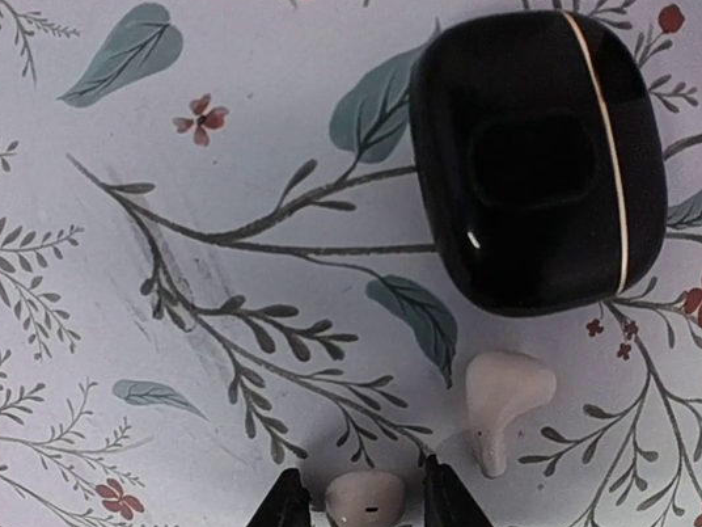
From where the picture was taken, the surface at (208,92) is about 8.6 centimeters away.
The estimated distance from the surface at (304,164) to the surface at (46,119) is 6.7 centimeters.
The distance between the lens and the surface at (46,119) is 8.8 centimeters.
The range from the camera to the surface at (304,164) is 8.7 centimeters.
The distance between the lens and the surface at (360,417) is 9.3 centimeters.
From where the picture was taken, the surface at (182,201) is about 8.9 centimeters away.
